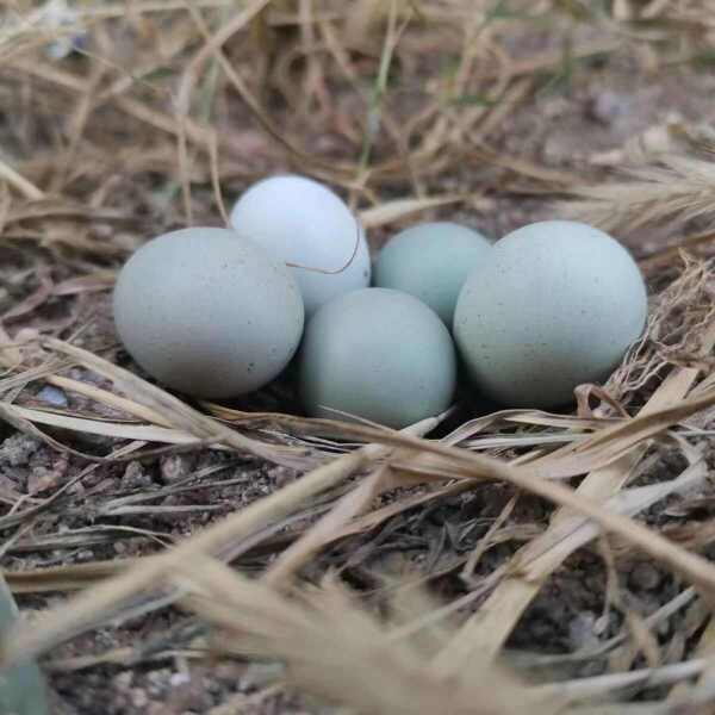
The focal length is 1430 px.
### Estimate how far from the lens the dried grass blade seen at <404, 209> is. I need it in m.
0.258 m

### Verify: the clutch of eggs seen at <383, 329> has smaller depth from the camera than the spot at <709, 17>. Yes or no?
yes

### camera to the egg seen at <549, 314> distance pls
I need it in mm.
203 mm

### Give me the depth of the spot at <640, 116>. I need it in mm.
291 mm

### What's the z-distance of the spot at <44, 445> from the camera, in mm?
205 mm

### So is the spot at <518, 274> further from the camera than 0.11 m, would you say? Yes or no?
yes

